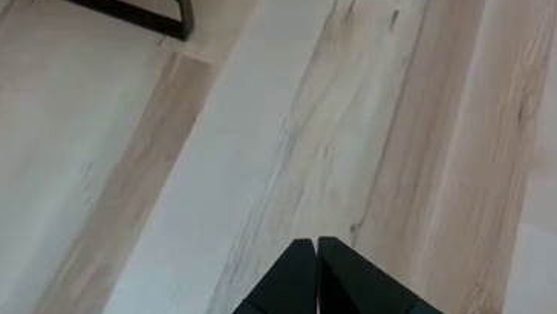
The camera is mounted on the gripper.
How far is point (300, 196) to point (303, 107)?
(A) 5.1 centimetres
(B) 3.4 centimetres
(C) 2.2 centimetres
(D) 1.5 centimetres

A

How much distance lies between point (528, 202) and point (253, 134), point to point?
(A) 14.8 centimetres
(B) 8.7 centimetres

A

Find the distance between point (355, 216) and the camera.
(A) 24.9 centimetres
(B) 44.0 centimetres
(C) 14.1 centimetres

A

